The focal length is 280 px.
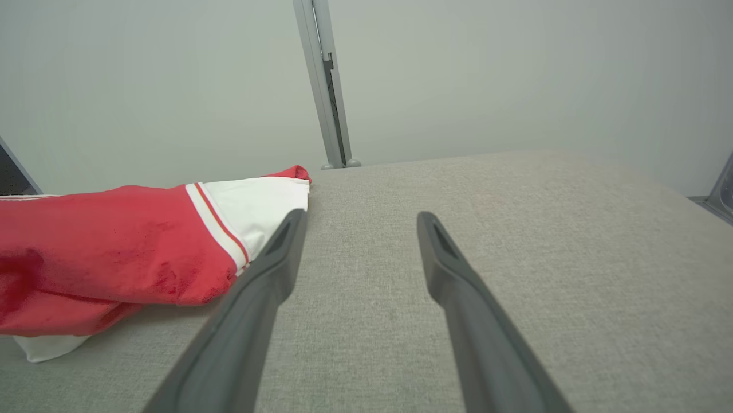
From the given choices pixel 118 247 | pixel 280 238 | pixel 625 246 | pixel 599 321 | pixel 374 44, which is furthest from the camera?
pixel 374 44

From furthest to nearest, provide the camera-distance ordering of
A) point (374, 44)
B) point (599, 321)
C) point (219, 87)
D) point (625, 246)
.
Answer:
point (219, 87) > point (374, 44) > point (625, 246) > point (599, 321)

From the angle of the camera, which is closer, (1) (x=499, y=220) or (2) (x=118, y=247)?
(2) (x=118, y=247)

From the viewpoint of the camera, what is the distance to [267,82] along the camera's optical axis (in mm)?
629

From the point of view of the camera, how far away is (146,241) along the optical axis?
21.2 cm

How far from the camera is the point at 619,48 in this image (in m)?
0.54

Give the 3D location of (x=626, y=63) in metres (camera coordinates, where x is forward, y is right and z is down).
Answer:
(0.552, 0.548, -0.290)

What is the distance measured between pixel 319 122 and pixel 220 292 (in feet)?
1.75

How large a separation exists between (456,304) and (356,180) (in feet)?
1.03

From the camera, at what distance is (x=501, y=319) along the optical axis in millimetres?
64

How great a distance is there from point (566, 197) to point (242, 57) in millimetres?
651

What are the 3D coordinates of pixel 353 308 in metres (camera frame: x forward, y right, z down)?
(0.203, -0.008, 0.077)

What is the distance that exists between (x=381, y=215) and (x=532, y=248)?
0.461 feet

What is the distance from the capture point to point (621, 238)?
23.1cm

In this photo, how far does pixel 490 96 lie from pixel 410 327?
59.5 centimetres

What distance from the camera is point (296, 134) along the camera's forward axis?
69.1 centimetres

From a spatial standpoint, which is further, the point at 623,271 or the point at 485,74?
the point at 485,74

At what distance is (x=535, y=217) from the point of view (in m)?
0.27

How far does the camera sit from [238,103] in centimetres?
65.7

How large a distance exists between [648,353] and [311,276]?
229mm

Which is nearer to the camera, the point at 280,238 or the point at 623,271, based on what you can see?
the point at 280,238

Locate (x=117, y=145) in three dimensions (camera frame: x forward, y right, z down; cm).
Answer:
(73.7, -67.1, -15.7)

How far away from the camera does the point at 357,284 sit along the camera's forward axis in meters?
0.22
